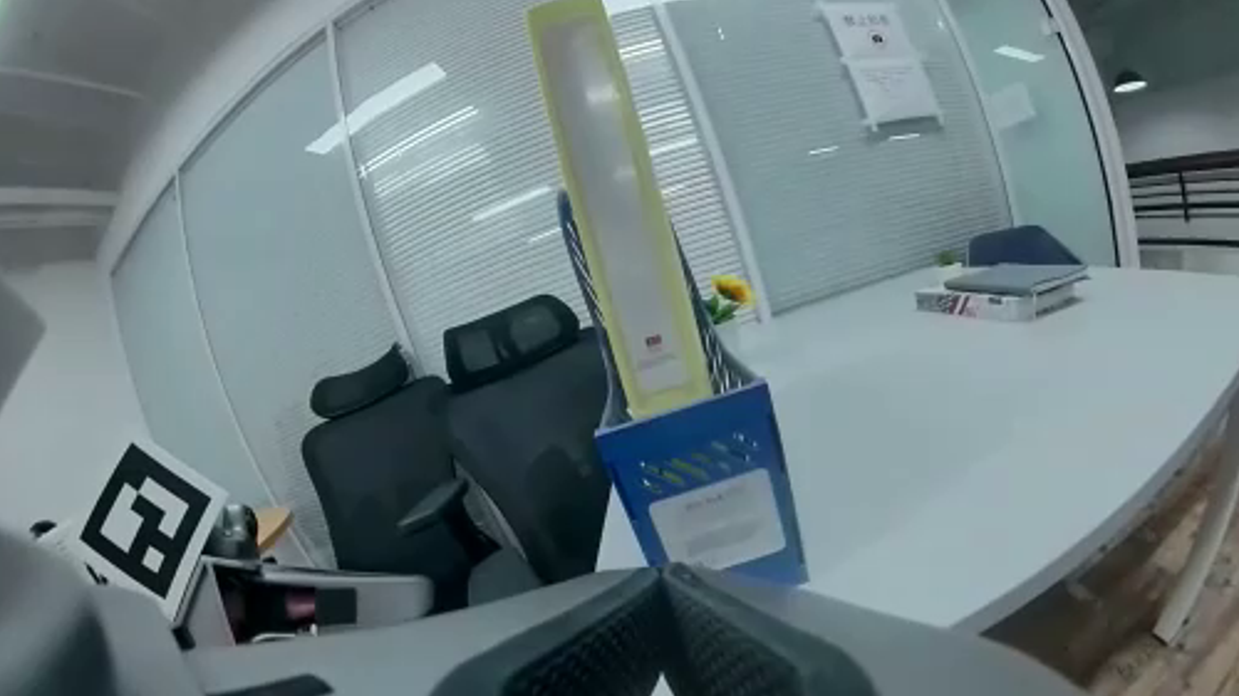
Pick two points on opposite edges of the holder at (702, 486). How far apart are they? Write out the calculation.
Real span ≈ 8.1 cm
Edge pixels: (627, 519), (788, 479)
Apparent span = √((788 - 627)² + (519 - 479)²) = 166 px
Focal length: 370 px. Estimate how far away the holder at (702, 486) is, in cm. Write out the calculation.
Distance = focal length · real span / apparent span = 370 · 8.1 / 166 = 18.1 cm
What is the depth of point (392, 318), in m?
1.01
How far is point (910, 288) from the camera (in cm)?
82.0
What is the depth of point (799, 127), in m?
0.94
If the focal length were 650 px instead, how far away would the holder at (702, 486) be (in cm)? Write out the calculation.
Distance = focal length · real span / apparent span = 650 · 8.1 / 166 = 31.7 cm
